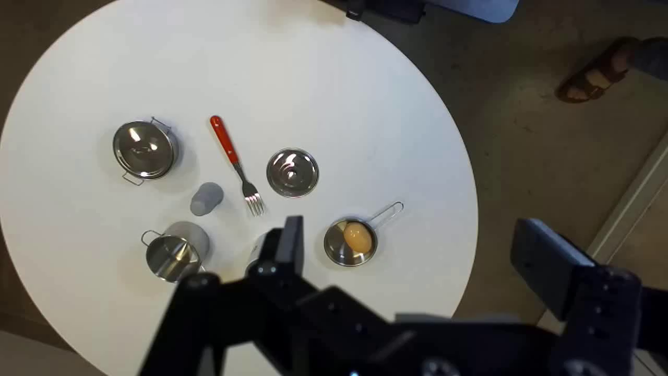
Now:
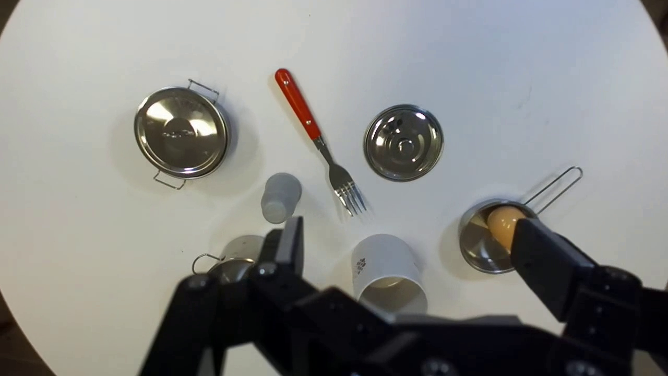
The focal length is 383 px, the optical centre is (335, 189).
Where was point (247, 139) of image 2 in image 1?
[188, 157]
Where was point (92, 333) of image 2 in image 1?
[65, 279]
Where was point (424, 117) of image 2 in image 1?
[307, 158]
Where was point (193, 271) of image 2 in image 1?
[142, 242]
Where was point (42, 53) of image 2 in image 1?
[56, 85]
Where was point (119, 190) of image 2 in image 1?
[97, 180]
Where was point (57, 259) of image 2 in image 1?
[47, 223]
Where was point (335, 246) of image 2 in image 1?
[244, 236]
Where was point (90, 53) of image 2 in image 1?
[88, 89]
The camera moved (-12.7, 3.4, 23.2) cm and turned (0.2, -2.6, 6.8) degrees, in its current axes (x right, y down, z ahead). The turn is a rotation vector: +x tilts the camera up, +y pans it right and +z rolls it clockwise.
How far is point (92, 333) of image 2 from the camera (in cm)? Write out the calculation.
Match in image 1: (65, 279)
Lens distortion: small
With the camera's turn undone = (65, 279) rotated by (-0.2, 2.6, -6.8) degrees = (102, 307)
Shift in y = 307 - 333 = -26 px
Pixels from centre = 307 - 189 = 118 px
Depth = (focal length · move down - pixels from centre · move ahead) / shift = (383 · 3.4 - 118 · 23.2) / (-26) = (1302.2 - 2737.6) / (-26) = -1435.4 / (-26) = 55.2 cm
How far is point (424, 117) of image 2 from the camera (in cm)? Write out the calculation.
Match in image 1: (307, 158)
Lens distortion: small
With the camera's turn undone = (307, 158) rotated by (-0.2, 2.6, -6.8) degrees = (321, 162)
Shift in x = 321 - 424 = -103 px
Pixels from centre = 321 - 335 = -14 px
Depth = (focal length · move right - pixels from centre · move ahead) / shift = (383 · (-12.7) - (-14) · 23.2) / (-103) = (-4864.1 - (-324.8)) / (-103) = -4539.3 / (-103) = 44.1 cm
